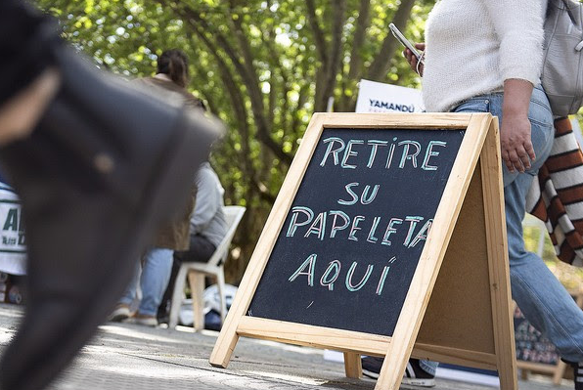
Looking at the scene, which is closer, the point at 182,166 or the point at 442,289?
the point at 182,166

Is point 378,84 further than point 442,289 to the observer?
Yes

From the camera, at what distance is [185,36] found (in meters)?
17.3

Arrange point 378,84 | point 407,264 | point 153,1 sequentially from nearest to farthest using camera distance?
1. point 407,264
2. point 378,84
3. point 153,1

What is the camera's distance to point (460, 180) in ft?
12.2

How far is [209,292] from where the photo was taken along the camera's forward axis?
37.3ft

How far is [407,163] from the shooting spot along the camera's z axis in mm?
3945

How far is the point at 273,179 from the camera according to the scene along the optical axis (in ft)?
58.4

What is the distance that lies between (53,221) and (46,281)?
0.11 metres

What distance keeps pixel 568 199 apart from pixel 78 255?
10.6 ft

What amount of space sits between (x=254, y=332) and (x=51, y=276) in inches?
81.5

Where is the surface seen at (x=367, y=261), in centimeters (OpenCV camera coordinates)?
(29, 25, 378)

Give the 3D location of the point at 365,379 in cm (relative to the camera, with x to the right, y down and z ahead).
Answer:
(35, 88, 477)

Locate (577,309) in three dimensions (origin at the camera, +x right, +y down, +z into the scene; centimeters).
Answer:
(121, 48, 422)

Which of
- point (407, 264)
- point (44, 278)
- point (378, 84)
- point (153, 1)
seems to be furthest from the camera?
point (153, 1)

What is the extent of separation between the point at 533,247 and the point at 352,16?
68.6ft

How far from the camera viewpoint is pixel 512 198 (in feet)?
14.1

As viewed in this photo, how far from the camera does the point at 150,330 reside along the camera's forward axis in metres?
7.76

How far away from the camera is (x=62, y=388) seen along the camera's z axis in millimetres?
2384

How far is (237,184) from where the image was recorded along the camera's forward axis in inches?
812

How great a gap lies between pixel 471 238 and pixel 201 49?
48.0 ft

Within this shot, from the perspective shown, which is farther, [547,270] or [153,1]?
[153,1]

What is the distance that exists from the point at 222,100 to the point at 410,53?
1566 centimetres
